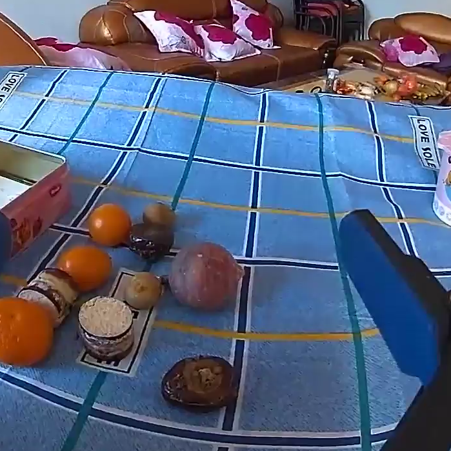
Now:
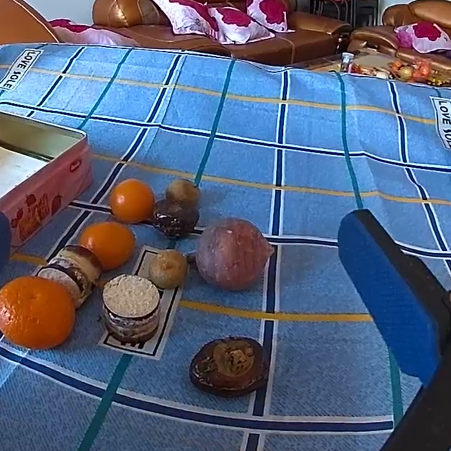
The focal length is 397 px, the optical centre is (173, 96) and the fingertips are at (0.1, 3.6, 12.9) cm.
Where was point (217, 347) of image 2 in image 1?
[187, 365]
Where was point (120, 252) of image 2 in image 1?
[96, 275]
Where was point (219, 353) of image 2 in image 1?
[189, 371]
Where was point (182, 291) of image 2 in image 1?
[156, 312]
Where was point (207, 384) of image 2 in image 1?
[177, 400]
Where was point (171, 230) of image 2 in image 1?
[146, 253]
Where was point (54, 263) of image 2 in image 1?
[34, 285]
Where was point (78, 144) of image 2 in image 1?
[58, 169]
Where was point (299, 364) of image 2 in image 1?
[267, 381]
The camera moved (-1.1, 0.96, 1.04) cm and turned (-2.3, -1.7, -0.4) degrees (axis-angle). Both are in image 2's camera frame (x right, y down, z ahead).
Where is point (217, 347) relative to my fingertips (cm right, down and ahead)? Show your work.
Same point in image 1: (187, 365)
Lens distortion: too large to triangulate
Depth ≈ 17.6 cm
Right of the camera ≈ 2.3 cm
Down from the camera ≈ 13.0 cm
From the fingertips = (right, down, depth) − fingertips = (2.3, 13.0, 17.6) − (0.1, 3.6, 12.9) = (2.2, 9.4, 4.7) cm
Between the fingers? no
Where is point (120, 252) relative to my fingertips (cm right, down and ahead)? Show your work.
Same point in image 1: (96, 275)
Lens distortion: too large to triangulate
Depth ≈ 25.1 cm
Right of the camera ≈ -3.5 cm
Down from the camera ≈ 10.5 cm
From the fingertips = (right, down, depth) − fingertips = (-3.5, 10.5, 25.1) − (0.1, 3.6, 12.9) = (-3.6, 6.9, 12.2) cm
Between the fingers? no
